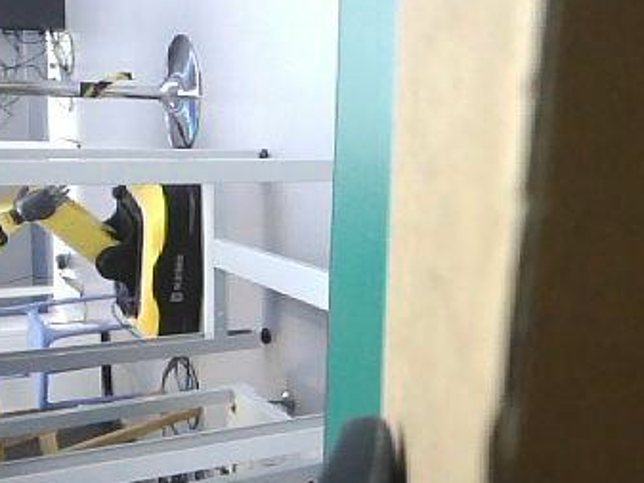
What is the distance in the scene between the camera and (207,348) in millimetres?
2770

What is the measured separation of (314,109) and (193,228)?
2.357 feet

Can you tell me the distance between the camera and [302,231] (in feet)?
8.171

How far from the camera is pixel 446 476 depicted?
0.087 meters

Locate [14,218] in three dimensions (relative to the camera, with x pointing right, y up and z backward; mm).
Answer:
(-925, 70, -2962)

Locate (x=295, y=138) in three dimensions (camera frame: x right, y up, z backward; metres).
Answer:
(-0.069, 0.270, -2.478)

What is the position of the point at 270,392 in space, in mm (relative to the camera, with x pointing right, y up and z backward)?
(-148, -438, -2761)

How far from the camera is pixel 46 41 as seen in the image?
4.550 metres

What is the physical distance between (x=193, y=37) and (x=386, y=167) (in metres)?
2.703

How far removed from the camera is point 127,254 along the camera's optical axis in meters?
3.104

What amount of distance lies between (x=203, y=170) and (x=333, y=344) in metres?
1.558

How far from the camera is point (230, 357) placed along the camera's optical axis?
3045mm

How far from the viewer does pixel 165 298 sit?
294.6 cm

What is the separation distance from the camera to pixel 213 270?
2869mm

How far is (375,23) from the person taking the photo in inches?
21.26
